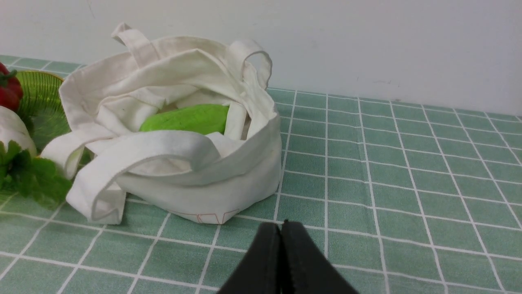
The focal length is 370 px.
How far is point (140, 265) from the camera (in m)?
0.302
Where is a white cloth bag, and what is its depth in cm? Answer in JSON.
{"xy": [200, 174], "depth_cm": 29.1}
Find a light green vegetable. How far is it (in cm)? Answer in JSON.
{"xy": [200, 119], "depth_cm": 41.4}
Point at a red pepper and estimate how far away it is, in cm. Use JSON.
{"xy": [11, 93], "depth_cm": 40.6}
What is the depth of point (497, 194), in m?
0.442
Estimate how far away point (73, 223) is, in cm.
32.7
